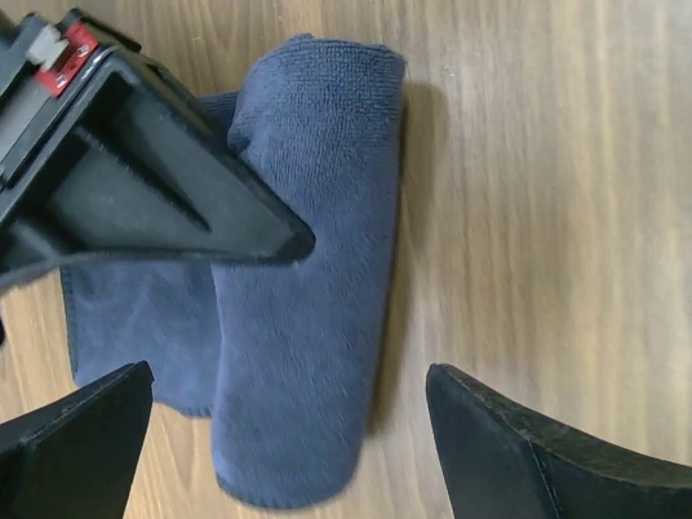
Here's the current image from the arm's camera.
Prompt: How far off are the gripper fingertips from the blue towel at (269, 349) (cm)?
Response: 3.5 centimetres

